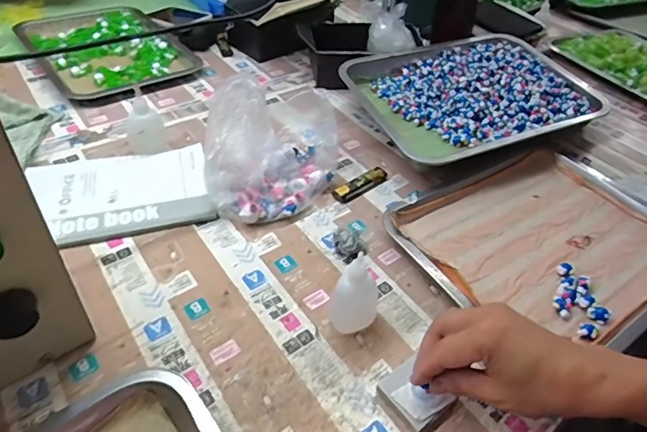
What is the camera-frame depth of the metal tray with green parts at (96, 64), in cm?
81.7
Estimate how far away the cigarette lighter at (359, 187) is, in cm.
60.8
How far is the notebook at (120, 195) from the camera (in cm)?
55.5
